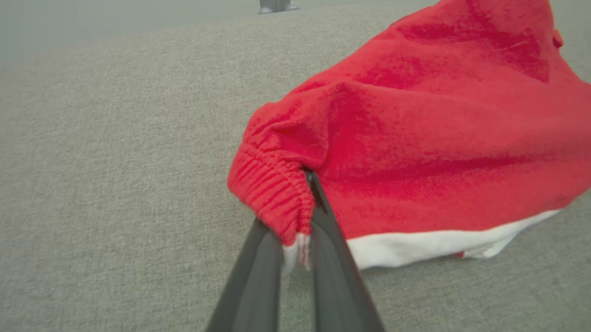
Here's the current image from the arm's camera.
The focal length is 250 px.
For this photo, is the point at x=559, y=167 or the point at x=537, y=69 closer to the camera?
point at x=559, y=167
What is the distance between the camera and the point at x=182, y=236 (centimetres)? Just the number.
14.5
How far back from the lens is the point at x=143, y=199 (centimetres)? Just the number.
15.8
